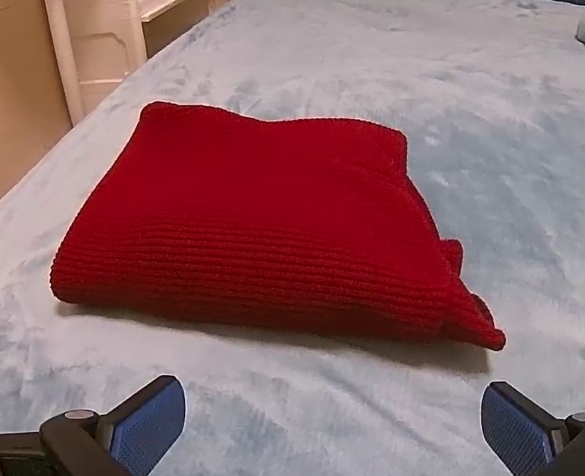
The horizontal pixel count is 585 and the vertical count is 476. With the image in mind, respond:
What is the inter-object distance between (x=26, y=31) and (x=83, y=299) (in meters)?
0.987

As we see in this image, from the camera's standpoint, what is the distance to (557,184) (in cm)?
54.3

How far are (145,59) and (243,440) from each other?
106.6 centimetres

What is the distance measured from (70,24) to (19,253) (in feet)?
2.883

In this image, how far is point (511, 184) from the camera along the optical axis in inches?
21.44

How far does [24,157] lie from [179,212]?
3.168 ft

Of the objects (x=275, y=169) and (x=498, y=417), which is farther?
(x=275, y=169)

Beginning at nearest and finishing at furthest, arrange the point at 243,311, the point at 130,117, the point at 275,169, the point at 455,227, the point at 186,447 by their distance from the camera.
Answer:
the point at 186,447 < the point at 243,311 < the point at 275,169 < the point at 455,227 < the point at 130,117

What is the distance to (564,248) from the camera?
457mm

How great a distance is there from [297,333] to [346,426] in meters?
0.083

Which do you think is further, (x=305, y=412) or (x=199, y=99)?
(x=199, y=99)

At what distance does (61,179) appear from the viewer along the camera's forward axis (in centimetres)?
58.4

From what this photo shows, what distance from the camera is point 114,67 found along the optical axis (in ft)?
3.924

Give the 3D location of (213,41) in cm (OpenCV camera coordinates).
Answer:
(-15.1, -36.5, 95.5)

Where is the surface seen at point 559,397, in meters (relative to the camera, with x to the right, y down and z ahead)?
(0.183, 0.109, 0.329)

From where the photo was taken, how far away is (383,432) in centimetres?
32.0

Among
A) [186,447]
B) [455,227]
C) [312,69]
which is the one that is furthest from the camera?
[312,69]

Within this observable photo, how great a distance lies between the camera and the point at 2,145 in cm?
107.6

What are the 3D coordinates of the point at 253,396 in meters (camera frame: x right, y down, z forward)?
(-0.026, 0.103, 0.343)

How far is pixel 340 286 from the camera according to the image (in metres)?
0.344

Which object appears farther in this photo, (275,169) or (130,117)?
(130,117)

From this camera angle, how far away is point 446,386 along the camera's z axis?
0.345 metres

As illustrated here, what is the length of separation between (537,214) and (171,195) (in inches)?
13.66
